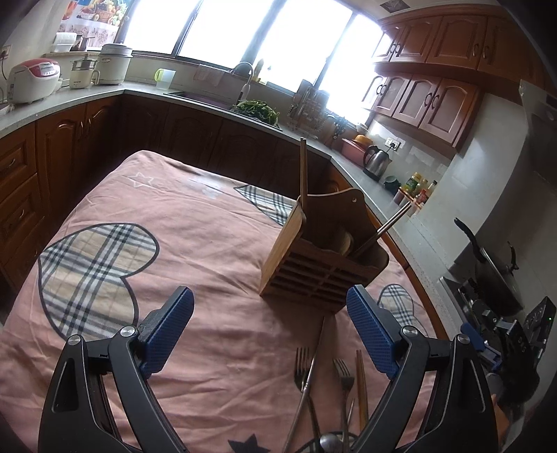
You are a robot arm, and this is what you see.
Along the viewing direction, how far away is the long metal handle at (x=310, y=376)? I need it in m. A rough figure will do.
Approximately 0.22 metres.

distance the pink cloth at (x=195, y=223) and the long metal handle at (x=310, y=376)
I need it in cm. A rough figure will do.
30 centimetres

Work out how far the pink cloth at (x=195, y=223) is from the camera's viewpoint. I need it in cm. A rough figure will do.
36 centimetres from the camera.

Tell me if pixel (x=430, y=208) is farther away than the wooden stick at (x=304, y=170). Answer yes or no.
Yes

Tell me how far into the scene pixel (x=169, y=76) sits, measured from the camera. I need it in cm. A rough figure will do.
The camera is 115 centimetres from pixel (x=169, y=76).

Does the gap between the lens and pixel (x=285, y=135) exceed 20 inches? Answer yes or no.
Yes

